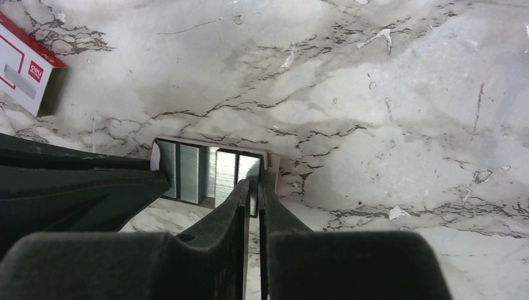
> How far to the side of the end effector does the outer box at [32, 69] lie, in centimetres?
I'd say 13.9 centimeters to the left.
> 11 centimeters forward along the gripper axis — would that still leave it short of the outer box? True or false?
false
